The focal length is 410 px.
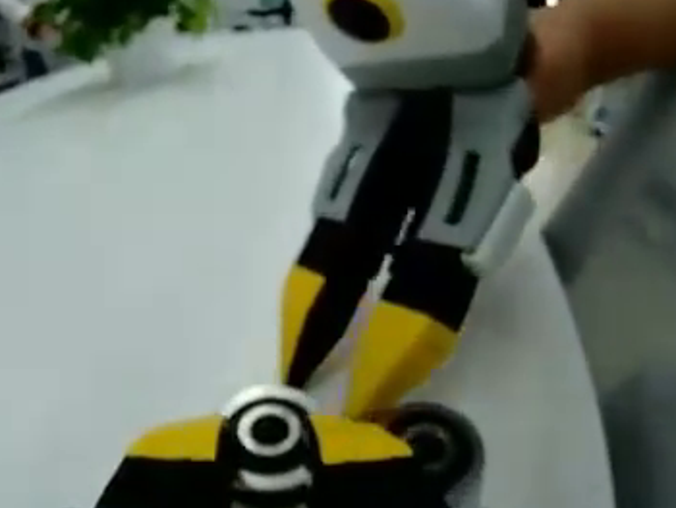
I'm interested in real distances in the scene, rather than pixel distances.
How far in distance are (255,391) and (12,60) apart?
9.785 ft

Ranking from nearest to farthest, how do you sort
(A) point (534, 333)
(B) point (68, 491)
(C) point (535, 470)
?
(B) point (68, 491), (C) point (535, 470), (A) point (534, 333)

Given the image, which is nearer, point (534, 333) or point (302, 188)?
point (534, 333)

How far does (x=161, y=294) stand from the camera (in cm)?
20.2

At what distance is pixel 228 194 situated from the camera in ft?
0.98

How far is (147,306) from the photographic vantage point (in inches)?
7.65

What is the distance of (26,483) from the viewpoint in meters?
0.10

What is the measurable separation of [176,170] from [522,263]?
0.921ft

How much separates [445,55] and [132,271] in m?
0.20

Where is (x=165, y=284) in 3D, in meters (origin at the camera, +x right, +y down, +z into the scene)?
(-0.093, 0.018, 0.209)

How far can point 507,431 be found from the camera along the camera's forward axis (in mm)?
147

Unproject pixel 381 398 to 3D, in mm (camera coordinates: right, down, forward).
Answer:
(15, 46, 127)

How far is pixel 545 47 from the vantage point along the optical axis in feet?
0.48

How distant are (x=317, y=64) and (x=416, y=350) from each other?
0.77 metres

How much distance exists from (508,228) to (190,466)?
10.6cm

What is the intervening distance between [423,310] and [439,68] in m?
0.08

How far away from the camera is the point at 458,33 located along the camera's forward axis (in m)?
0.11

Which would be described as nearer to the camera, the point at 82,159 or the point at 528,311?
the point at 528,311

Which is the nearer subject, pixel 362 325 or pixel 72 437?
pixel 72 437

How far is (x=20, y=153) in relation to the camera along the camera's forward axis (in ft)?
1.26

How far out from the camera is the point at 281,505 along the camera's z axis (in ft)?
0.38

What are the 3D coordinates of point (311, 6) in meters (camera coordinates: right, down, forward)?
(-0.006, -0.084, 0.122)

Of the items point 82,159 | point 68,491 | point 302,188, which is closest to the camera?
point 68,491
